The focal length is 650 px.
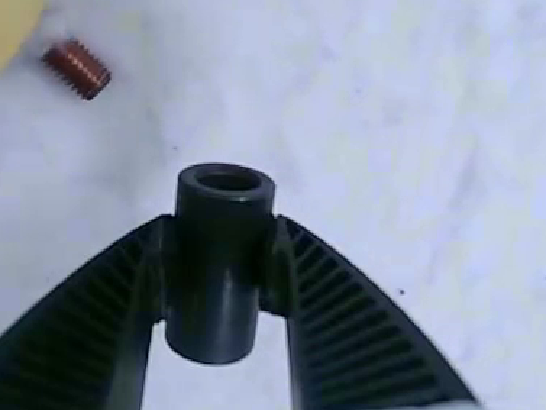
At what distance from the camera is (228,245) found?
12.4cm

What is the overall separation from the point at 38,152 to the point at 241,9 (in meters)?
0.059

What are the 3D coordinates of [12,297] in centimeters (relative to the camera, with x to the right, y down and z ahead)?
(-6.7, 2.4, 16.8)

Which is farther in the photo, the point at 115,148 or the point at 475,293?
the point at 475,293

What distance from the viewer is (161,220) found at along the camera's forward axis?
130 mm

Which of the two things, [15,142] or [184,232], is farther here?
[15,142]

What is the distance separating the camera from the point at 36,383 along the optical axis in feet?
0.291

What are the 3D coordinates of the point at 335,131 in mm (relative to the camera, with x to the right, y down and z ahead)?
(15, -18, 159)

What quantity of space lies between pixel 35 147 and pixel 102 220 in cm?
2.4

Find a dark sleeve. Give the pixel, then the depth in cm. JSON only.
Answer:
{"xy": [222, 294], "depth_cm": 12.8}

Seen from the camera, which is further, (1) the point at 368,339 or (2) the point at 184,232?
(2) the point at 184,232

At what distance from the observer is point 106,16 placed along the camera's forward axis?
5.70 inches

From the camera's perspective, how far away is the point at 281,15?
148 millimetres

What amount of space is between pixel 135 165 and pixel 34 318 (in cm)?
6.3

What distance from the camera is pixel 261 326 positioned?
0.581 ft

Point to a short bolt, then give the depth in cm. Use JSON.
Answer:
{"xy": [77, 70], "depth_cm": 14.4}

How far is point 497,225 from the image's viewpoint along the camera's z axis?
0.172 metres

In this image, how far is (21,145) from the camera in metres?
0.154
